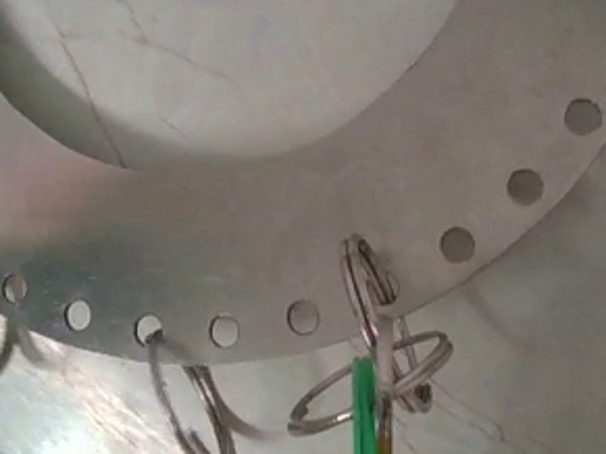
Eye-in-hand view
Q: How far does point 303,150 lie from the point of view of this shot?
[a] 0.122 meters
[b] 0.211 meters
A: [a]
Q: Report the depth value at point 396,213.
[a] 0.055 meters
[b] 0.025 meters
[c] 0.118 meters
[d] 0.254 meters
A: [c]
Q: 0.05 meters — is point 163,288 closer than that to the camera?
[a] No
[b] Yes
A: [a]
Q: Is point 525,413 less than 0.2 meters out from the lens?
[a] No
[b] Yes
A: [b]
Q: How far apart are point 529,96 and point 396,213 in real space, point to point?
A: 0.025 meters.
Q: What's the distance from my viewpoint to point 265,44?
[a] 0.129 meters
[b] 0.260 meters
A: [a]
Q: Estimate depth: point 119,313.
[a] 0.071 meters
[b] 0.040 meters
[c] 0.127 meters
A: [c]
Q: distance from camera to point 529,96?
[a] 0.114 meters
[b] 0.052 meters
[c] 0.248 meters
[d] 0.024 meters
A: [a]
